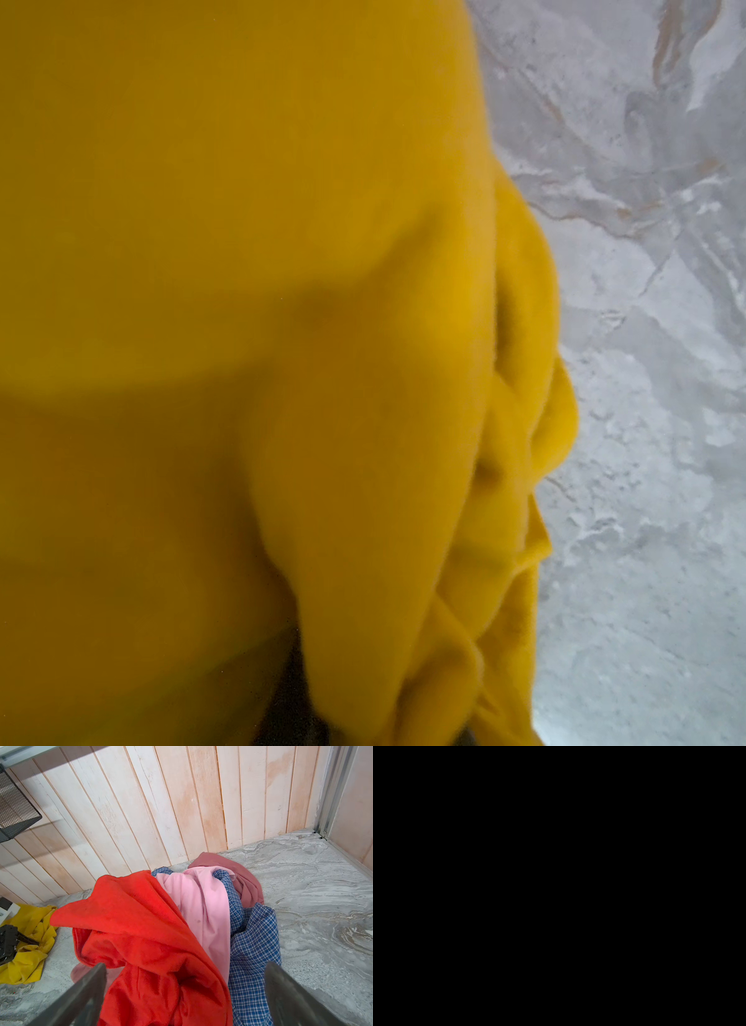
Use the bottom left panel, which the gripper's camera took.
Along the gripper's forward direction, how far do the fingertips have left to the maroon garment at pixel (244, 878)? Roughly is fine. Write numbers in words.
twenty-nine centimetres
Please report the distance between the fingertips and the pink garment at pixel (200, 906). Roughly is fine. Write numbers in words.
twenty centimetres
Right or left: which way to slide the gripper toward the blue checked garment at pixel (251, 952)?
right
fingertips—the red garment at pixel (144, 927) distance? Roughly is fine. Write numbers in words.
eleven centimetres
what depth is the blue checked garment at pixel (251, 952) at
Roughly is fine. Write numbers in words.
twenty-two centimetres
